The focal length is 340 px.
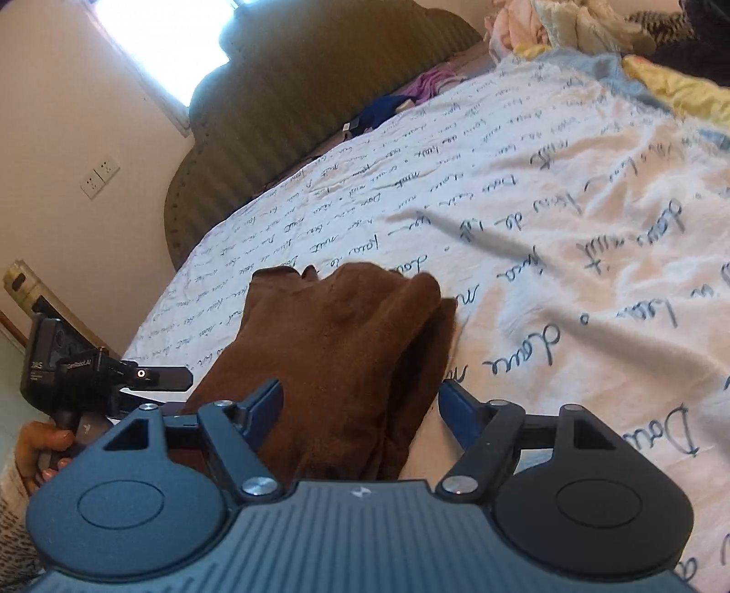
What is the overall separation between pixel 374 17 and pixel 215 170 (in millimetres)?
1144

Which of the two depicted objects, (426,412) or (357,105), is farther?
(357,105)

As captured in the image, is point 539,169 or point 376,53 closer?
point 539,169

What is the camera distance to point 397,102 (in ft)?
3.307

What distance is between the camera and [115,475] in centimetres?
4.8

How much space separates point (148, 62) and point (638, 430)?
1.695m

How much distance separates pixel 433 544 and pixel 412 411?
11.5 centimetres

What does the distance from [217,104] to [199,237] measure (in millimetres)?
553

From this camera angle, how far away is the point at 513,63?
0.501m

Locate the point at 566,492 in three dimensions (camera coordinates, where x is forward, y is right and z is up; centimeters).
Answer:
(4.8, 3.9, -3.5)

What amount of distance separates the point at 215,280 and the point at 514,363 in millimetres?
603

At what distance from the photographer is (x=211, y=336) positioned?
0.454m

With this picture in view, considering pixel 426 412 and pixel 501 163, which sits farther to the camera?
pixel 501 163

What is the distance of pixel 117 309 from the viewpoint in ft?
3.736

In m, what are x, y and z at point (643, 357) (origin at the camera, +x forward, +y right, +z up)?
(0.111, 0.125, -0.024)

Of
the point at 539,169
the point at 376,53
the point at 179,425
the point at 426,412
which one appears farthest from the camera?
the point at 376,53

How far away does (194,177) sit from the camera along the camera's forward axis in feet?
3.801

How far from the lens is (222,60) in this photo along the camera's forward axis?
1.100 m

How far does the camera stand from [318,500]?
0.053 metres

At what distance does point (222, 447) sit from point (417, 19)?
2134mm

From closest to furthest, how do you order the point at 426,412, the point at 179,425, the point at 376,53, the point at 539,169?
the point at 179,425 < the point at 426,412 < the point at 539,169 < the point at 376,53

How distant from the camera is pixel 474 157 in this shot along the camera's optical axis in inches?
14.50

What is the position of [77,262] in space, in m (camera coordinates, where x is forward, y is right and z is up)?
(1.013, -1.131, 0.169)
